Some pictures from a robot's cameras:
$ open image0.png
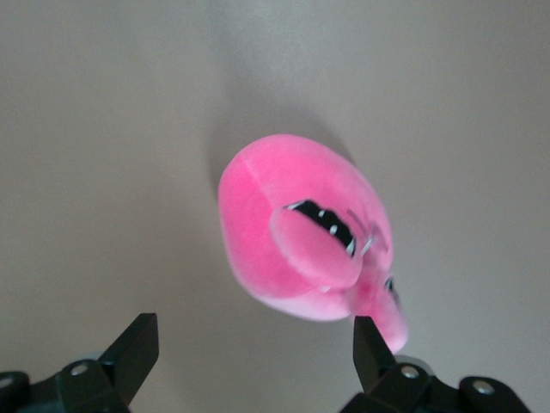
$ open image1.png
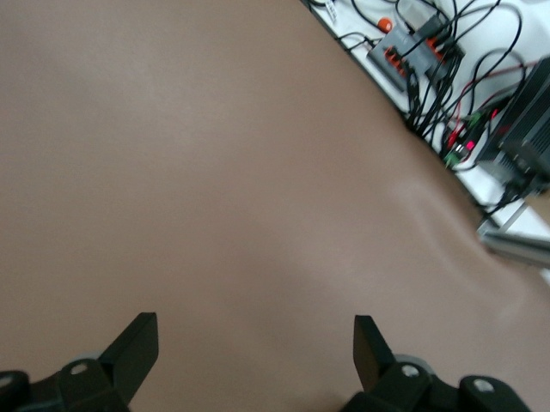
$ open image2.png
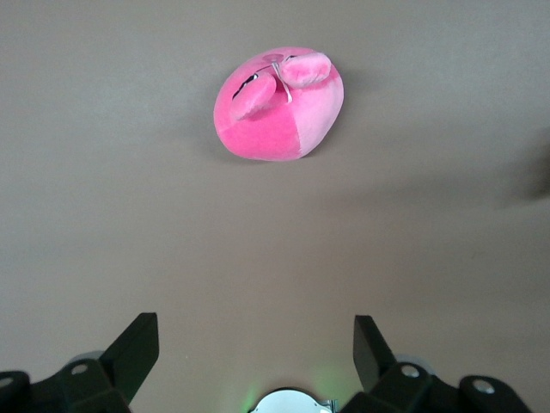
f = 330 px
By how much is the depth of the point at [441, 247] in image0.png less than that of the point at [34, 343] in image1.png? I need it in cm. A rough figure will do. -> 12 centimeters
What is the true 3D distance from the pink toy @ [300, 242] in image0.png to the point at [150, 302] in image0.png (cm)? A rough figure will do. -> 27 centimeters
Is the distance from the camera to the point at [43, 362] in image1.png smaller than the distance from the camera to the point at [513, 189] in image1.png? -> Yes
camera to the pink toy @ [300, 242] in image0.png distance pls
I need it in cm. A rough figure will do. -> 17 centimeters
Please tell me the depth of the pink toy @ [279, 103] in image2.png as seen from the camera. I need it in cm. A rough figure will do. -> 37 centimeters
